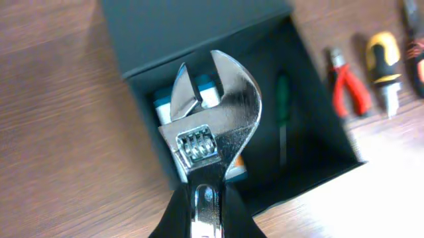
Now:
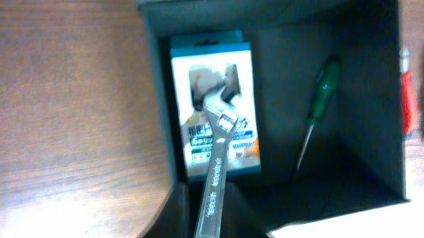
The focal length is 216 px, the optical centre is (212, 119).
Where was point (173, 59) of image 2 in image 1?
[158, 107]
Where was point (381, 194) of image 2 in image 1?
[343, 164]
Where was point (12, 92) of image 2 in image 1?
[51, 163]
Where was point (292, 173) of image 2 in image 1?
[279, 170]
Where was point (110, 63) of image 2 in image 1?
[115, 122]
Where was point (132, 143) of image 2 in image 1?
[144, 178]
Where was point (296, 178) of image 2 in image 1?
[283, 173]
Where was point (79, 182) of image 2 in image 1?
[110, 220]
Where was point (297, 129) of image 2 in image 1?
[271, 133]
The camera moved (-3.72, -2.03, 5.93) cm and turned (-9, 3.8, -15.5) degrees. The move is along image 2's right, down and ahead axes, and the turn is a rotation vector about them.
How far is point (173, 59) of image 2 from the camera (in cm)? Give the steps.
Same point in image 1: (158, 107)
Lens distortion: small
With the camera's turn undone = (158, 107) rotated by (9, -3.8, 15.5) degrees = (151, 55)
Disparity in x = 151 - 173 = -22 px
Pixels from centre = 151 - 212 = -61 px
Depth = (focal length × move right - pixels from centre × move ahead) / disparity = (216 × (-3.72) - (-61) × 5.93) / (-22) = (-803.52 - (-361.73)) / (-22) = -441.79 / (-22) = 20.1 cm
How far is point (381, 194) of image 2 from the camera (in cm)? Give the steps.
Same point in image 1: (343, 164)
Lens distortion: small
With the camera's turn undone = (343, 164) rotated by (9, -3.8, 15.5) degrees = (310, 158)
Disparity in x = 310 - 381 = -71 px
Pixels from centre = 310 - 212 = 98 px
Depth = (focal length × move right - pixels from centre × move ahead) / disparity = (216 × (-3.72) - 98 × 5.93) / (-71) = (-803.52 - 581.14) / (-71) = -1384.66 / (-71) = 19.5 cm
